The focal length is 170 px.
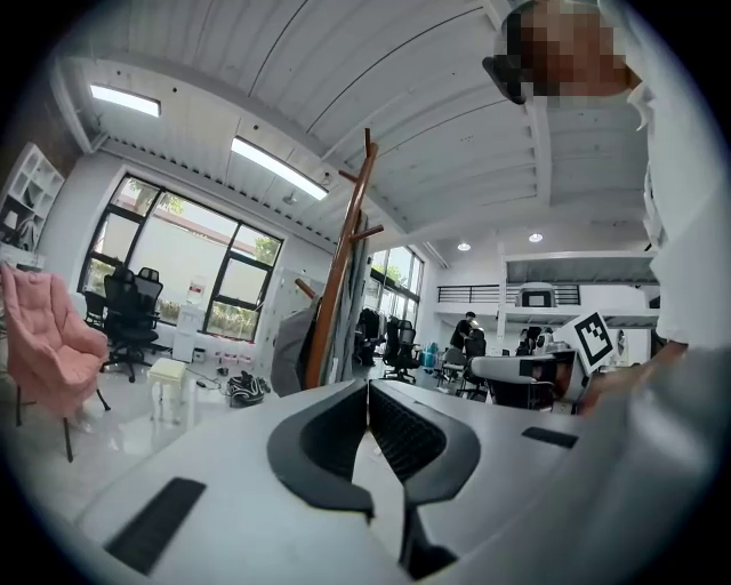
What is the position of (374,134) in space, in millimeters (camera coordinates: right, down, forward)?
(91, -1595, 1345)

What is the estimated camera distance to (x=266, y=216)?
2850mm

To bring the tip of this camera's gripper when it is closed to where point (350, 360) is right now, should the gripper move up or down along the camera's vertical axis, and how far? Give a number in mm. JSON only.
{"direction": "down", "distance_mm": 133}

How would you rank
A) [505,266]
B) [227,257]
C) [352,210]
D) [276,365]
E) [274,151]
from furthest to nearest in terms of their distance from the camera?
1. [227,257]
2. [274,151]
3. [505,266]
4. [352,210]
5. [276,365]

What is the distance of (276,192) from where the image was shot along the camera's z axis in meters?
2.425

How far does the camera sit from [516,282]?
1.492 metres

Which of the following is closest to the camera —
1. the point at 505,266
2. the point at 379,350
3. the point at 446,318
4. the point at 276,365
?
the point at 276,365

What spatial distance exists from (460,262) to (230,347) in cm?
747.9

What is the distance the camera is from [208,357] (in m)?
2.020

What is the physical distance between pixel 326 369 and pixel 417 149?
2.066 m

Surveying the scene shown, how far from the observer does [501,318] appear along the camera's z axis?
1.087 m

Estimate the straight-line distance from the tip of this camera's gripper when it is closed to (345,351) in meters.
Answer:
0.369

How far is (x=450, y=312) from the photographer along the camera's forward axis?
6015 mm

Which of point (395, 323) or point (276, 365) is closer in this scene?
point (276, 365)

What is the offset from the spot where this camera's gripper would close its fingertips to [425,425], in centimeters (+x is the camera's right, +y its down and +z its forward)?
(1.8, 0.4, -4.8)

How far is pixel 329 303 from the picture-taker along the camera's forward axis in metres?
0.381

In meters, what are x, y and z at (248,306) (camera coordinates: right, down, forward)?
(-2.246, 0.240, 2.951)

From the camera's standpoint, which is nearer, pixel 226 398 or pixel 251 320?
pixel 226 398

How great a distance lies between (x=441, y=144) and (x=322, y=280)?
3.295 metres

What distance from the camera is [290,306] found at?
2862 mm

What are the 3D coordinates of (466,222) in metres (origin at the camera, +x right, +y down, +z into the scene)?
(1.355, -0.964, 2.005)

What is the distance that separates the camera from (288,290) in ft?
9.314

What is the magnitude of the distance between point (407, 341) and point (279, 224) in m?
3.404

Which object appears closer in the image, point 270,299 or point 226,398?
point 226,398

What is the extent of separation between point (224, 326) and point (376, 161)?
3548 millimetres

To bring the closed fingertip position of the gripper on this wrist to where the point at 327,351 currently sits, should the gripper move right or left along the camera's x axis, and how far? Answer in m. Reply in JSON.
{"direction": "left", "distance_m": 0.099}

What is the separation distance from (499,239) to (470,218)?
352.5 centimetres
